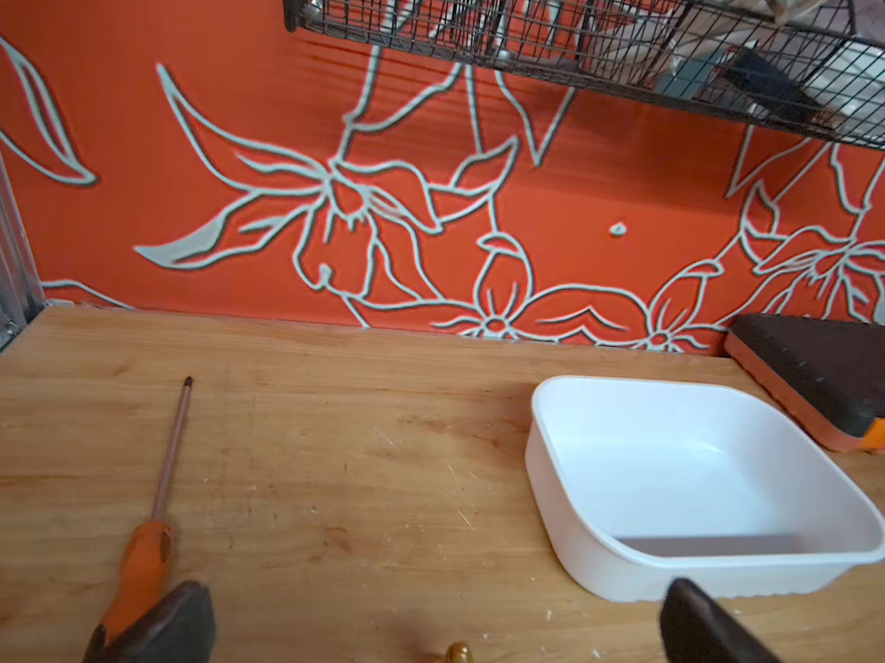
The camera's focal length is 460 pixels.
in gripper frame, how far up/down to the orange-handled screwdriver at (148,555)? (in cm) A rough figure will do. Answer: down: 13 centimetres
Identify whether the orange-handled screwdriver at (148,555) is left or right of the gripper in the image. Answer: left
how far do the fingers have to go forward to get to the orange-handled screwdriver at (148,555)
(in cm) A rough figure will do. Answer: around 12 centimetres
